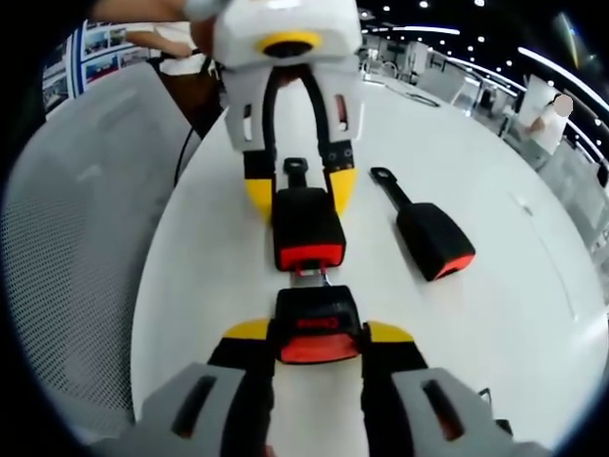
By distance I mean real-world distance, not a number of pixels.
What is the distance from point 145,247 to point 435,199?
35.0 centimetres

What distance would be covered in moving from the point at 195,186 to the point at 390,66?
5.676m

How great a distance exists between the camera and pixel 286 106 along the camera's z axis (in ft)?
1.384

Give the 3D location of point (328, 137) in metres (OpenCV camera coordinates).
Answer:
(0.017, -0.064, 0.135)

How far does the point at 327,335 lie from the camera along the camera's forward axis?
99mm

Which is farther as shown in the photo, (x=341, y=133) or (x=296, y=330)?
(x=341, y=133)

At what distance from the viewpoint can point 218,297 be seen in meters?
0.139

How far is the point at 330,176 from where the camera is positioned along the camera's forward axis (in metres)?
0.150

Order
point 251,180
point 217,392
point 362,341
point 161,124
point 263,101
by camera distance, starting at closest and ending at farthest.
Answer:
point 217,392
point 362,341
point 263,101
point 251,180
point 161,124

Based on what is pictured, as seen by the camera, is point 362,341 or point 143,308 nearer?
point 362,341

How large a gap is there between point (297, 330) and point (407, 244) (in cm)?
12.3

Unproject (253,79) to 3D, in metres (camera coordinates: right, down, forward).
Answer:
(-0.034, -0.098, 0.106)

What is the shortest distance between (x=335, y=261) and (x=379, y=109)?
1.627 feet

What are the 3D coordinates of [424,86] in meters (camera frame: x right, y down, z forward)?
(0.947, -1.155, 1.151)

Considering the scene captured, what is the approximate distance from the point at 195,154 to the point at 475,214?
41.8 centimetres

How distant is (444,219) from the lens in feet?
0.509

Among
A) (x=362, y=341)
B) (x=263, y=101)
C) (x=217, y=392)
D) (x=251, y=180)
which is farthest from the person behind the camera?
(x=251, y=180)

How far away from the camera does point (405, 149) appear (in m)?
0.304

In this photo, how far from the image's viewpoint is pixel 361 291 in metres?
0.145

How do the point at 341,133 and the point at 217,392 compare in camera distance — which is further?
the point at 341,133

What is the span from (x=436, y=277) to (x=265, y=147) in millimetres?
163

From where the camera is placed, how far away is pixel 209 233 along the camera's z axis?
0.177 m

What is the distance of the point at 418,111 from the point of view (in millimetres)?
519
